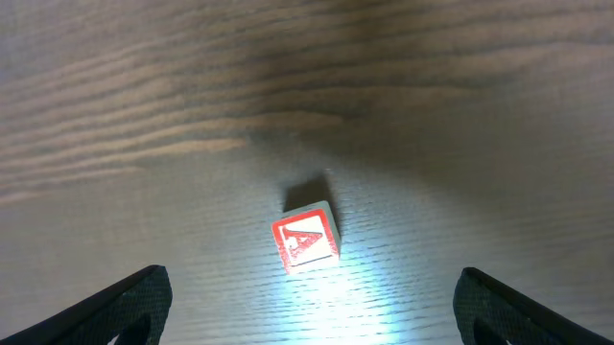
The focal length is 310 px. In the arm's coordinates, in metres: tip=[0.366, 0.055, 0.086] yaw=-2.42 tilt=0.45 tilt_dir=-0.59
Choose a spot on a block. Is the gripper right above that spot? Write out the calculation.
Block: pixel (305, 234)
Going straight down, the gripper lands at: (323, 235)
Offset right in the image ~ -0.009 m
Offset up in the image ~ 0.000 m
Image right, in the arm's axes = (cos(yaw), sin(yaw)) = (cos(-2.42), sin(-2.42)) = (-0.751, -0.661)
Image up, in the arm's axes = (-sin(yaw), cos(yaw)) = (0.661, -0.751)
Move = offset right * image right + offset up * image up = -0.009 * (-0.751, -0.661) + 0.000 * (0.661, -0.751) = (0.007, 0.006) m
Target = tip + move = (0.366, 0.055) + (0.007, 0.006) = (0.373, 0.061) m
Distance to move = sqrt(0.007**2 + 0.006**2) = 0.009 m
Lined up (within 0.02 m)? 0.009 < 0.02, so yes
